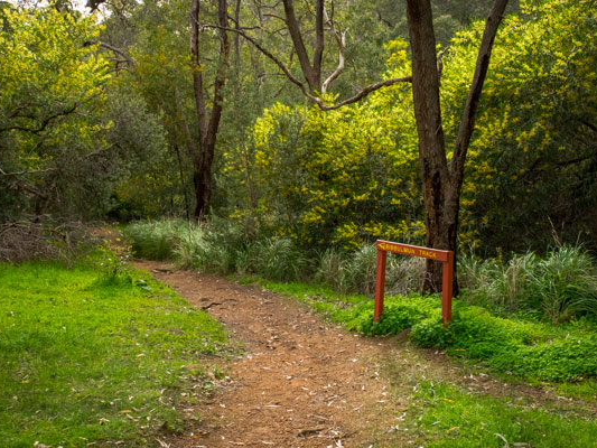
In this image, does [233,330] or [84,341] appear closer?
[84,341]

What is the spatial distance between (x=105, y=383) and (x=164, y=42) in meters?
14.4

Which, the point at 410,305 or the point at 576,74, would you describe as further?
the point at 576,74

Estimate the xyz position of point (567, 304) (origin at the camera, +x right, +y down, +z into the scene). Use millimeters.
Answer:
(3231, 963, 6326)

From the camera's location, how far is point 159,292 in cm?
937

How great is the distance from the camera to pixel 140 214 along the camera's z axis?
21.5 meters

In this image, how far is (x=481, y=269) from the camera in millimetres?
7742

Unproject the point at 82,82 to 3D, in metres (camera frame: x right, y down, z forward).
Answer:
(-5.51, -3.62, 13.82)

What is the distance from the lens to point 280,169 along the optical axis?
1114 cm

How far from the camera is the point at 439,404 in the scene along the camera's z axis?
14.7 feet

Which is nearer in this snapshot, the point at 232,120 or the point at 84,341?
the point at 84,341

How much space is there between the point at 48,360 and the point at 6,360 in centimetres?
38

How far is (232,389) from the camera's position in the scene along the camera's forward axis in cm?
546

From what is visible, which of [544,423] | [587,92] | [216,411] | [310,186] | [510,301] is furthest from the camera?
[310,186]

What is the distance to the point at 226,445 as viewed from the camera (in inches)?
168

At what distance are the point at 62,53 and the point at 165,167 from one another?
20.9ft

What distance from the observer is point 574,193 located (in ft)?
28.8

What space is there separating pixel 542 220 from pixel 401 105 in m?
3.51

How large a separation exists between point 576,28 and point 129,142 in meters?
10.9

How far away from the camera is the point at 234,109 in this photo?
12.9 m

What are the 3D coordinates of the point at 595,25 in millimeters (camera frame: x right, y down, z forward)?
(4535, -3038, 8029)

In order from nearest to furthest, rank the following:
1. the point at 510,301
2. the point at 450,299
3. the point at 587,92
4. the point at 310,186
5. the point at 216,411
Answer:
the point at 216,411 → the point at 450,299 → the point at 510,301 → the point at 587,92 → the point at 310,186

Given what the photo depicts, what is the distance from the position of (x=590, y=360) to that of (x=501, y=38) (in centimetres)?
669
